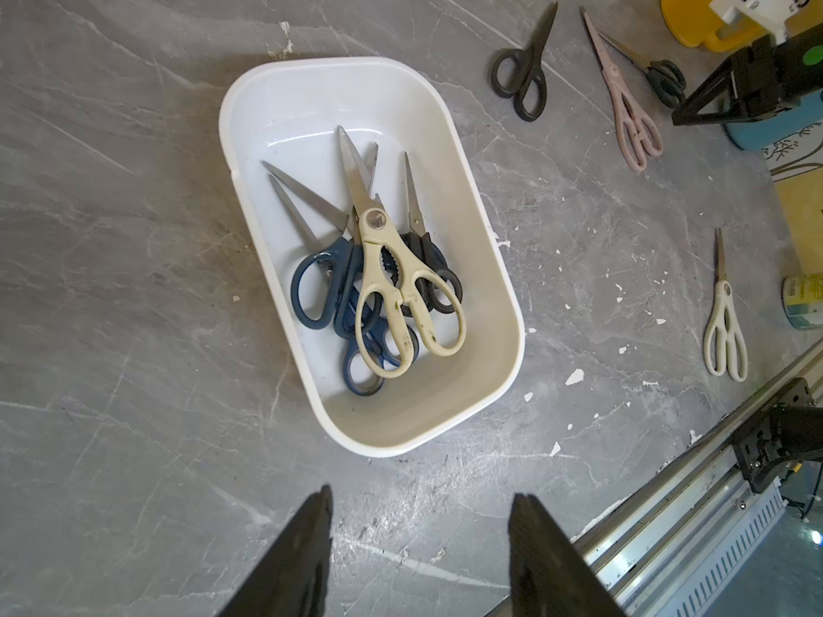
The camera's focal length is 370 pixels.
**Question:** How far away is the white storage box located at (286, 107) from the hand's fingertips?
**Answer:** 26.9 cm.

